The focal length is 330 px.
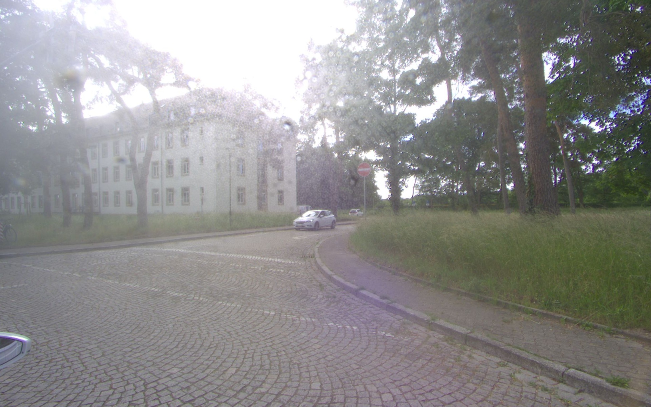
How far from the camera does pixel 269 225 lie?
2629 cm

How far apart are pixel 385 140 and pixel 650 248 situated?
17.0 meters

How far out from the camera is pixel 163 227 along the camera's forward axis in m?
19.2

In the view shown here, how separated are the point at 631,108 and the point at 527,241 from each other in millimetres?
3848

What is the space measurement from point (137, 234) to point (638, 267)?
19.0 metres

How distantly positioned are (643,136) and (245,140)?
3821 cm

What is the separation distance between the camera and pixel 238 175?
41913mm

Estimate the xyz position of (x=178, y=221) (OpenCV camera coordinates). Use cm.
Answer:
(-905, 70, 2048)

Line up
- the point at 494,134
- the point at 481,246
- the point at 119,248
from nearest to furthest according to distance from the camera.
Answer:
1. the point at 481,246
2. the point at 119,248
3. the point at 494,134

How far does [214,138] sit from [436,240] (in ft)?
119

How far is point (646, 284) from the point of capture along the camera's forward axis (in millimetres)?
4283

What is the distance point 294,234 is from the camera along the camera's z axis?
20472 millimetres

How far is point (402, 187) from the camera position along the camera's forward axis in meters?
19.5

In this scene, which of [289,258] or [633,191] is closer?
[289,258]

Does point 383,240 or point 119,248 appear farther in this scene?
point 119,248

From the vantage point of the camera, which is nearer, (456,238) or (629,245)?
(629,245)

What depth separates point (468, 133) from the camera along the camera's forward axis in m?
18.1

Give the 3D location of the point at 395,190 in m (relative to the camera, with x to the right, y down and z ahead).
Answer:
(4.02, -1.08, 19.19)

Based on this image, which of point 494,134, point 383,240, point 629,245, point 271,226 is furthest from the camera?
point 494,134

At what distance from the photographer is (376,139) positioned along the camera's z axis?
19072 mm

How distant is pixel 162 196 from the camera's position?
43663 mm

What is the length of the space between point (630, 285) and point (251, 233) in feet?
62.1

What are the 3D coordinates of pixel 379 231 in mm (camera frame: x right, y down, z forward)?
(1646, 644, 10166)
